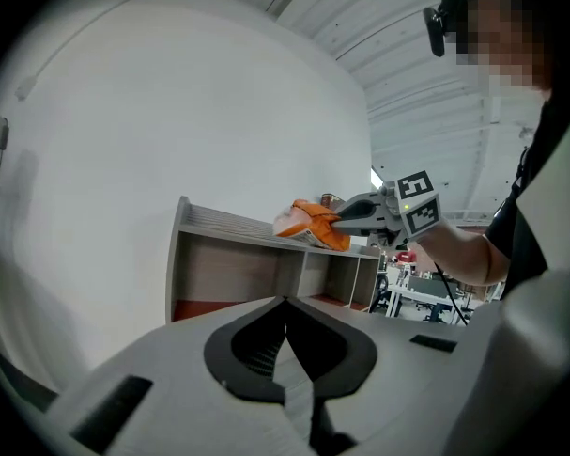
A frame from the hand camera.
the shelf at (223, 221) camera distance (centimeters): 37.7
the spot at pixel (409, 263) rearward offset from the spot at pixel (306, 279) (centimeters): 239.4
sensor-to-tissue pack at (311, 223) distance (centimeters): 25.4
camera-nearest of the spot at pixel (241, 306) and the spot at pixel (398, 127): spot at pixel (241, 306)
